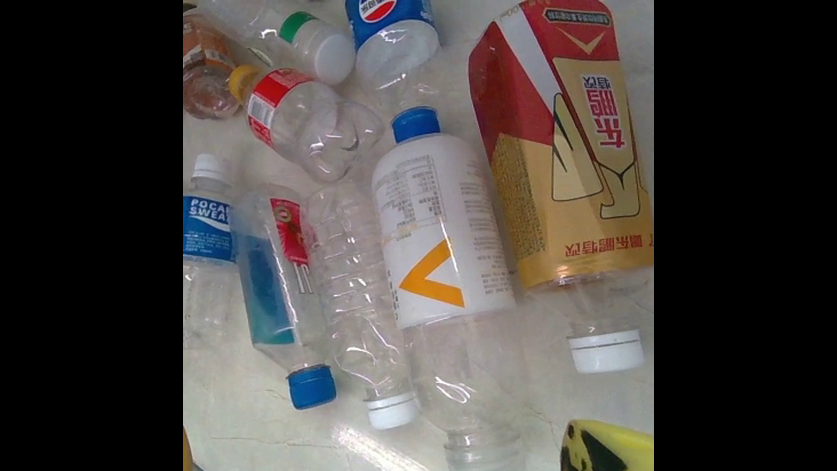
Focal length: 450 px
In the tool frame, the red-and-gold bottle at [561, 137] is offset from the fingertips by 0.087m to the right, 0.039m up and 0.144m forward.
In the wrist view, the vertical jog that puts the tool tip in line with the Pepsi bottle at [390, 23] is 0.091m up.
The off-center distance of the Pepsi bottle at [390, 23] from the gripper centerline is 0.012m to the right.
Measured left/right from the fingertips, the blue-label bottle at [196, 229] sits 0.136m to the left.
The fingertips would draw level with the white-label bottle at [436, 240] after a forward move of 0.147m.
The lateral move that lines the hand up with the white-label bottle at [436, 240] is 0.033m to the right.
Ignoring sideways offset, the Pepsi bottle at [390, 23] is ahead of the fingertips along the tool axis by 0.256m.
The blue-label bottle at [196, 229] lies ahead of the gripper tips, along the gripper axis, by 0.261m.
